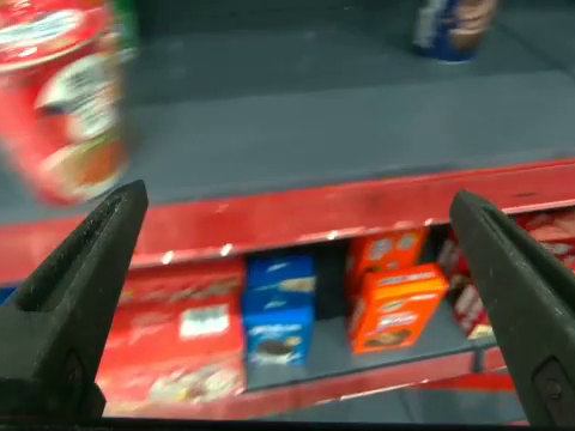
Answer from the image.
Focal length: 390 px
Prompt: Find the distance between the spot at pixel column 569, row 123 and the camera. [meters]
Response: Approximately 0.354 metres

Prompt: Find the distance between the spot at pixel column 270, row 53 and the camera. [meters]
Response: Approximately 0.430 metres

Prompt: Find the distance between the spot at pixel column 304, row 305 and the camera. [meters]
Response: Approximately 0.534 metres

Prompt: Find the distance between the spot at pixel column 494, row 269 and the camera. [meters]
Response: Approximately 0.104 metres

